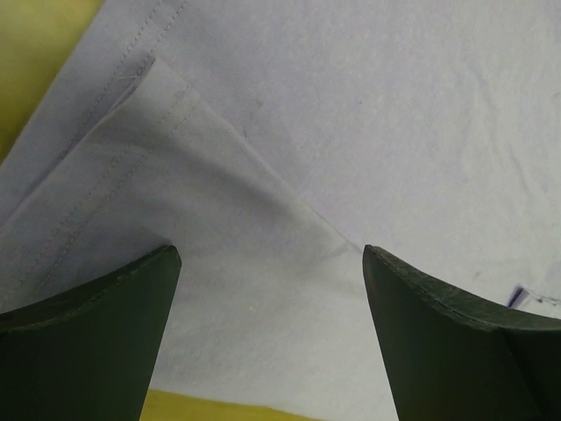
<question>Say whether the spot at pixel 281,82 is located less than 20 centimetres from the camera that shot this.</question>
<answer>yes</answer>
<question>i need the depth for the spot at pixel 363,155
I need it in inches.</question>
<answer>7.6 inches</answer>
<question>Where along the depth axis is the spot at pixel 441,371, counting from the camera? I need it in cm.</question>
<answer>8.0 centimetres</answer>
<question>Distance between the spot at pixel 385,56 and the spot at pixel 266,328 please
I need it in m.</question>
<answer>0.162 metres</answer>
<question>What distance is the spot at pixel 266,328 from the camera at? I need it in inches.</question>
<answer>7.7 inches</answer>
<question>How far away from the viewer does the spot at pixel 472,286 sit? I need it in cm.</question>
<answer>31.0 centimetres</answer>
